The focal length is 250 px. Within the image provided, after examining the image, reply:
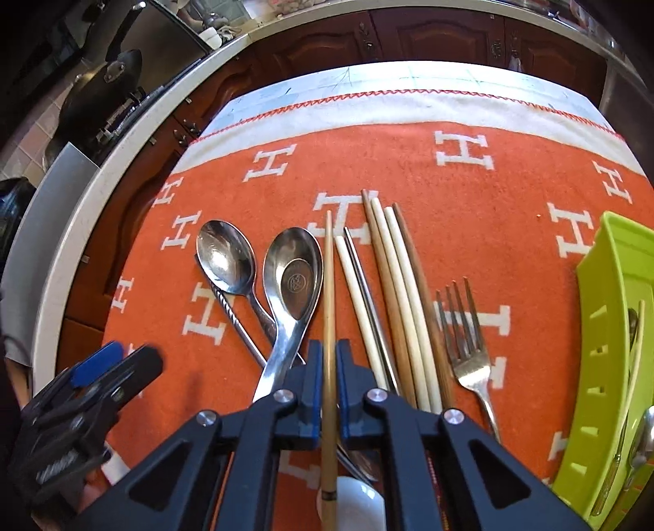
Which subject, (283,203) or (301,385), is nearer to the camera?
(301,385)

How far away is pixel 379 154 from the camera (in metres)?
0.178

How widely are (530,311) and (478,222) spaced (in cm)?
6.3

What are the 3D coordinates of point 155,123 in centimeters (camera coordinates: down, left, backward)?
(-27.9, 30.4, -29.8)

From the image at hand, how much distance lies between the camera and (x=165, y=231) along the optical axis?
23.7cm

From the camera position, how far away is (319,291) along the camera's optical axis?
14.3 centimetres

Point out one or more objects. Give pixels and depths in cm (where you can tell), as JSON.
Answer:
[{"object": "bamboo chopstick", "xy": [329, 286], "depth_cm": 14.0}, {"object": "pan", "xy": [102, 94]}, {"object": "twisted metal rod", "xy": [233, 319], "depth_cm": 15.8}, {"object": "green tray", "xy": [605, 327]}, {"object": "white ceramic spoon", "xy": [360, 503]}, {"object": "fork", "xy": [466, 343], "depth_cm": 11.1}]

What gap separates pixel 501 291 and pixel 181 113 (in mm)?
573

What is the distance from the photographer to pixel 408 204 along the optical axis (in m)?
0.153

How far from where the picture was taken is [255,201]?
20.0 centimetres

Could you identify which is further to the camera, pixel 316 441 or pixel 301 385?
pixel 301 385

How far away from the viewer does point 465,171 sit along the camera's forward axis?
0.488ft

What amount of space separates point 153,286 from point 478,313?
0.273m

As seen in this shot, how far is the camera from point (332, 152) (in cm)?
19.5

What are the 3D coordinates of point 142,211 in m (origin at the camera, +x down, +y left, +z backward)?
(-0.123, 0.326, -0.338)

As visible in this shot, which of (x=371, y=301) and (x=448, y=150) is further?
(x=448, y=150)

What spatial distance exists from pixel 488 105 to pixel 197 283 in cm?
32.8

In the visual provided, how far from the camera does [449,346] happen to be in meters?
0.113
